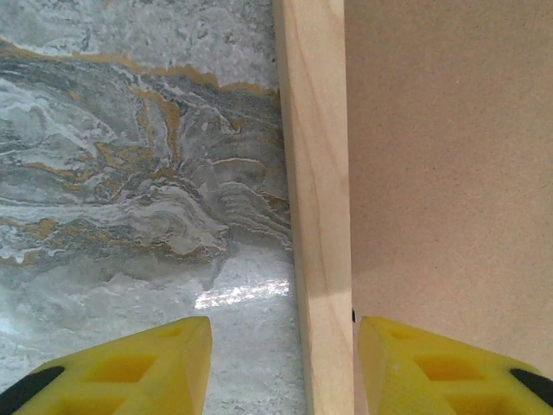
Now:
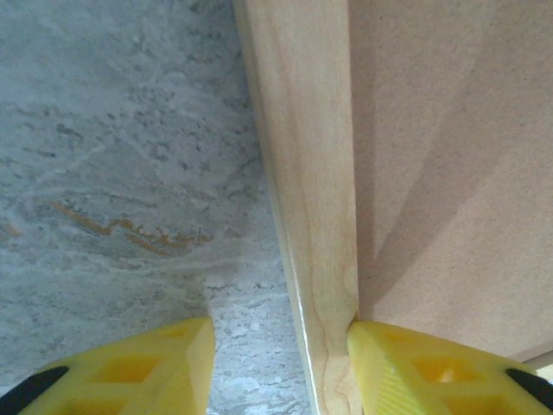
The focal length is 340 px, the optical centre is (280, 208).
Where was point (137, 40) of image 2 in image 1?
[278, 375]
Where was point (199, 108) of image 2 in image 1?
[298, 397]
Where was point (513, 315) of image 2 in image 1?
out of view
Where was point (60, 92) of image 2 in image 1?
[242, 395]
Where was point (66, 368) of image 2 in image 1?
on the gripper
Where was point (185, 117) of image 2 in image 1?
[291, 401]
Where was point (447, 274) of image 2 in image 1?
out of view
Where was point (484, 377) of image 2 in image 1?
on the gripper
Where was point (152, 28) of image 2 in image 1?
[285, 371]
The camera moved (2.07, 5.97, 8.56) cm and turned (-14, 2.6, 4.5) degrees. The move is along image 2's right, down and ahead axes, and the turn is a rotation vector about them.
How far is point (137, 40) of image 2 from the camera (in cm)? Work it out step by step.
Match in image 1: (278, 375)
Lens distortion: small
With the camera's turn undone = (278, 375) rotated by (14, -2.6, -4.5) degrees = (272, 282)
Parallax in y = 282 - 40 = 242 px
Pixels from centre = 282 - 208 = 74 px
Depth = (focal length * move down - pixels from centre * move ahead) / parallax = (340 * 5.97 - 74 * 8.56) / 242 = (2029.8 - 633.44) / 242 = 1396.36 / 242 = 5.8 cm
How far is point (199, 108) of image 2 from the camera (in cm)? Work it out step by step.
Match in image 1: (298, 397)
Lens distortion: small
With the camera's turn undone = (298, 397) rotated by (14, -2.6, -4.5) degrees = (292, 298)
Parallax in y = 298 - 108 = 190 px
Pixels from centre = 298 - 208 = 90 px
Depth = (focal length * move down - pixels from centre * move ahead) / parallax = (340 * 5.97 - 90 * 8.56) / 190 = (2029.8 - 770.4) / 190 = 1259.4 / 190 = 6.6 cm
